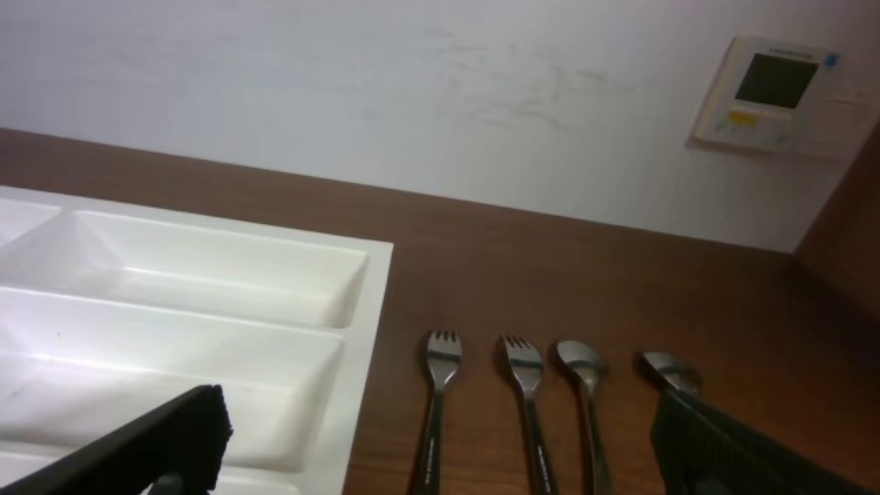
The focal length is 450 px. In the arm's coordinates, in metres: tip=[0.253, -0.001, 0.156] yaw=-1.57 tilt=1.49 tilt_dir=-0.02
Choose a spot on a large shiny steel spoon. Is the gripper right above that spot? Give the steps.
Large shiny steel spoon: at (585, 363)
Going straight down, the gripper lands: below the picture
Gap right in the picture: about 0.149 m
Gap up in the picture: about 0.206 m
Picture right, in the arm's axes = (cos(yaw), sin(yaw)) = (cos(-1.57), sin(-1.57)) = (0.001, -1.000)
Picture up, in the arm's axes = (-sin(yaw), cos(yaw)) = (1.000, 0.001)
Move = gap right * picture right + gap up * picture up = 0.149 * (0.001, -1.000) + 0.206 * (1.000, 0.001) = (0.206, -0.149) m
Target = tip + move = (0.253, -0.001) + (0.206, -0.149) = (0.459, -0.150) m
Length of the move = sqrt(0.206^2 + (-0.149)^2) = 0.254 m
Lined up (within 0.02 m)? 0.254 >= 0.02, so no
